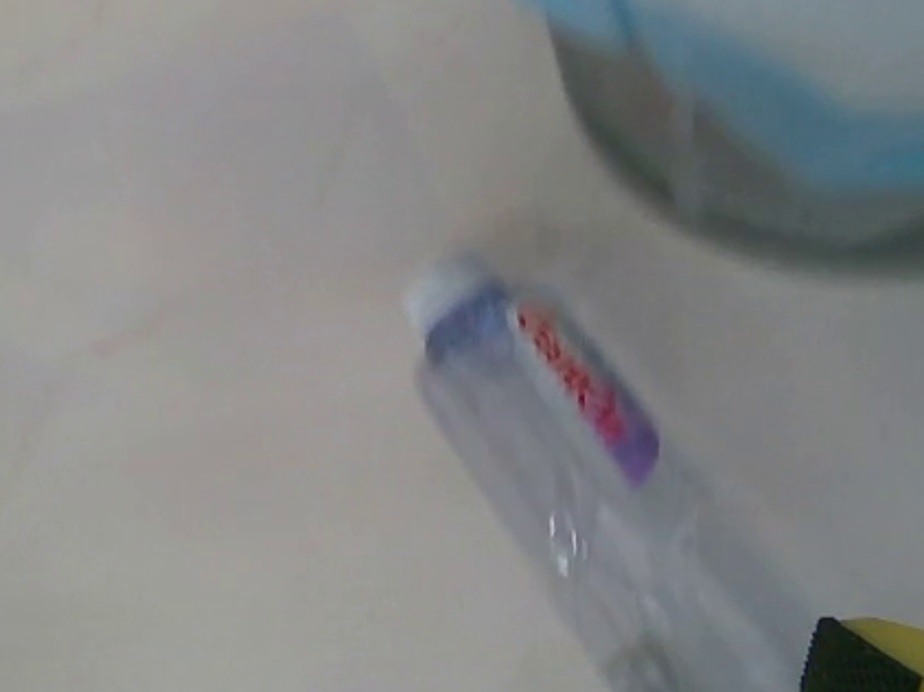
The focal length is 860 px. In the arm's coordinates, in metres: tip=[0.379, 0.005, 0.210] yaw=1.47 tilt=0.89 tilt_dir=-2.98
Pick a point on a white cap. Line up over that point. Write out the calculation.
White cap: pixel (460, 274)
Spot straight below the gripper: (567, 681)
Gap right in the image ≈ -0.020 m
Gap up in the image ≈ 0.121 m
Image right, in the arm's axes = (cos(yaw), sin(yaw)) = (cos(1.47), sin(1.47)) = (0.101, 0.995)
Image up, in the arm's axes = (-sin(yaw), cos(yaw)) = (-0.995, 0.101)
Move = gap right × image right + gap up × image up = -0.020 × (0.101, 0.995) + 0.121 × (-0.995, 0.101) = (-0.122, -0.008) m
Goal = tip + move = (0.379, 0.005) + (-0.122, -0.008) = (0.257, -0.003) m
Length of the move = √((-0.122)² + (-0.008)²) = 0.122 m
Already lined up (within 0.02 m)? 0.122 ≥ 0.02, so no
